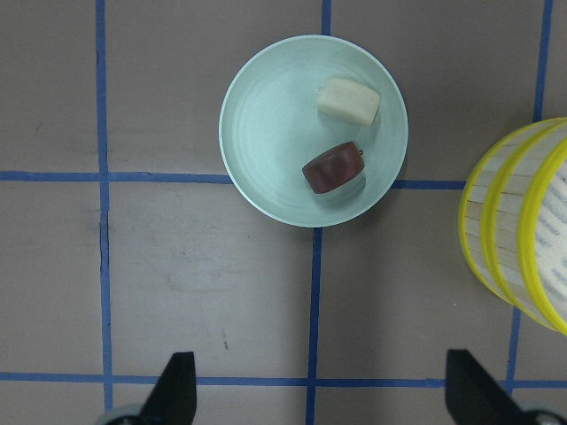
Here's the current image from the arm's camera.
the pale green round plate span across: 19.8 centimeters
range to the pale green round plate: 45.1 centimeters
